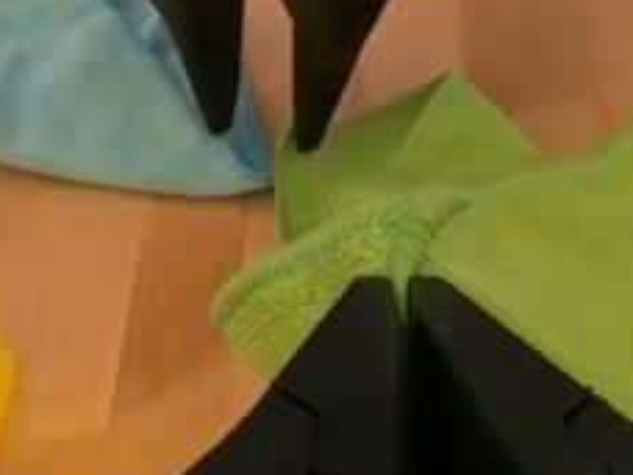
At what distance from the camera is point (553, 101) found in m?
0.34

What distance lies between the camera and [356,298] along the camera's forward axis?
97 millimetres

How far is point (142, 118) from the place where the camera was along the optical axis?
15.76 inches

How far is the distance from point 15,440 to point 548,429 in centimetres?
30.8

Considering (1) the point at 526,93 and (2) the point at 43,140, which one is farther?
(2) the point at 43,140

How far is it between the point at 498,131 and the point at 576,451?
0.906 ft

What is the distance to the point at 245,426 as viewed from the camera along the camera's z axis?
6.9 cm

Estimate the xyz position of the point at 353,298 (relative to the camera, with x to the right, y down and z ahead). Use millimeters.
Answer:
(4, 6, 97)

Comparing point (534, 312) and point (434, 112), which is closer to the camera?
point (534, 312)

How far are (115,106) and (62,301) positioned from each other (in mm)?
94

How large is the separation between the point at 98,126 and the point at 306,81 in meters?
0.12

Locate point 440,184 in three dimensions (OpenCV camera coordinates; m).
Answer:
(0.044, -0.019, 0.322)

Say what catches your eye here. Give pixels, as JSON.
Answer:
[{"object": "green towel", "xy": [370, 251]}]

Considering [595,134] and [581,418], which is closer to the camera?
[581,418]

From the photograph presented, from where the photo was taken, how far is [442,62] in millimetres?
370

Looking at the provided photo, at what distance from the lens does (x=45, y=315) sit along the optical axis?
0.37 meters

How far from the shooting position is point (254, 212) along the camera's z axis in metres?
0.36

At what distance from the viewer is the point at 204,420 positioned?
1.038 feet
